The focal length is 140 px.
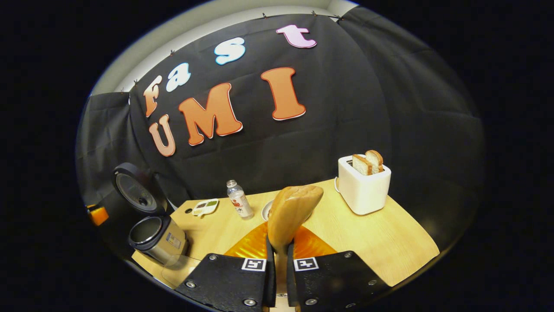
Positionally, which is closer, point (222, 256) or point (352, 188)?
point (222, 256)

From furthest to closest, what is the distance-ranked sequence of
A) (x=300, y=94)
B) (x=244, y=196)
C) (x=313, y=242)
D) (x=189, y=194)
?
1. (x=189, y=194)
2. (x=300, y=94)
3. (x=244, y=196)
4. (x=313, y=242)

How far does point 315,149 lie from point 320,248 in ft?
1.966

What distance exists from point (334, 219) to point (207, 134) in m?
0.739

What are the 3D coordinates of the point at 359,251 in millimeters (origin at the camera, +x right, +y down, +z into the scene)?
(190, 246, 211)

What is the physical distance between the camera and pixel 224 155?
71.7cm

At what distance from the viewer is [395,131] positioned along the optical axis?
0.536 metres

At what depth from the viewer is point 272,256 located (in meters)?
0.075

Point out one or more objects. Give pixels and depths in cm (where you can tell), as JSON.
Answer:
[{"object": "open cooker", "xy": [156, 236]}, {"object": "spoon", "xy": [292, 212], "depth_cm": 8.1}]

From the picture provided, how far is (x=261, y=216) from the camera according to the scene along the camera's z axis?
1.622 feet

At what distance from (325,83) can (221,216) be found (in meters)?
0.842

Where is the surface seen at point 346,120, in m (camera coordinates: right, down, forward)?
(0.323, -0.204, 0.580)

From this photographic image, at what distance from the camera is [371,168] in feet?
0.964

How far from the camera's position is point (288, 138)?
0.645m

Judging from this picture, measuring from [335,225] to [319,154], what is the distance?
1.304 ft

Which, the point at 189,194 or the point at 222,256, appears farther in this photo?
the point at 189,194

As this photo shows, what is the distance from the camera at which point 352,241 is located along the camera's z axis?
255 millimetres

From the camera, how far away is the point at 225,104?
2.031ft
